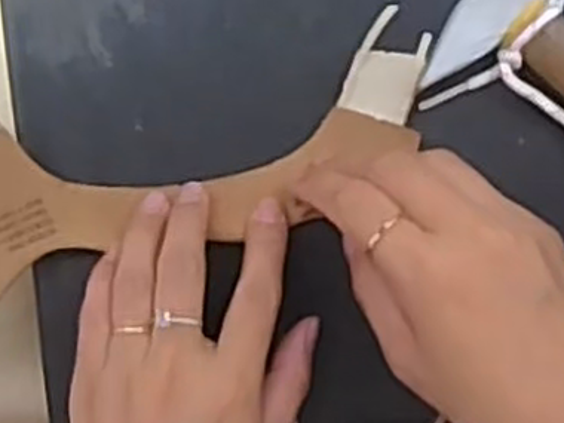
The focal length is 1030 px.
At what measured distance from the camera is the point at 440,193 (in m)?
0.372

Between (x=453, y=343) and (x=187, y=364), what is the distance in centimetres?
9.6

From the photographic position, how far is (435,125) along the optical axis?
42.8cm

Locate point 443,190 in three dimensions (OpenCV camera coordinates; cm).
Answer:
(5.7, -0.8, 37.2)

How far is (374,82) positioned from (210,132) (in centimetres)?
7.0

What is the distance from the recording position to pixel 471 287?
35.6 cm

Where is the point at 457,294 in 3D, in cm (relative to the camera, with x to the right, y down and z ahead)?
(5.9, 2.8, 35.7)

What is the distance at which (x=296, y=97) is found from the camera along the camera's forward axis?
42.6 centimetres

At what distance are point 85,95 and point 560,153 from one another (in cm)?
19.6

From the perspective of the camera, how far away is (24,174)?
41.5 cm

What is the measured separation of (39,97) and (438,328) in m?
0.190

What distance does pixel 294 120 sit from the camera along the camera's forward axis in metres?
0.427

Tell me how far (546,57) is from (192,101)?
0.468 ft

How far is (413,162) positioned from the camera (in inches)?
15.15

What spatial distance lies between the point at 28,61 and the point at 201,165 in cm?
8.5

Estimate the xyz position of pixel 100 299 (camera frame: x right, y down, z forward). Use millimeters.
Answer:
(-71, 34, 398)

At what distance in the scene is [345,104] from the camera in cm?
42.4

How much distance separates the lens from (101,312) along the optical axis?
0.396m
